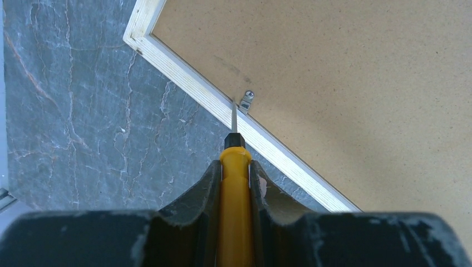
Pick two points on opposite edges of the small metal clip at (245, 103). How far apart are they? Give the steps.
Real size ~ 1.9 cm
Edges: (242, 112), (250, 90)
Size in the image = sqrt((250 - 242)**2 + (112 - 90)**2) = 23 px
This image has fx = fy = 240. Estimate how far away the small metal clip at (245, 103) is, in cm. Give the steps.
Distance = focal length * real size / size in the image = 240 * 1.9 / 23 = 19.8 cm
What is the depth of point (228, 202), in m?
0.109
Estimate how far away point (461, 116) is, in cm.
15.5
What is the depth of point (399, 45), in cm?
14.5
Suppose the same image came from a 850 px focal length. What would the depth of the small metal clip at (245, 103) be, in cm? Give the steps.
Distance = focal length * real size / size in the image = 850 * 1.9 / 23 = 70.2 cm
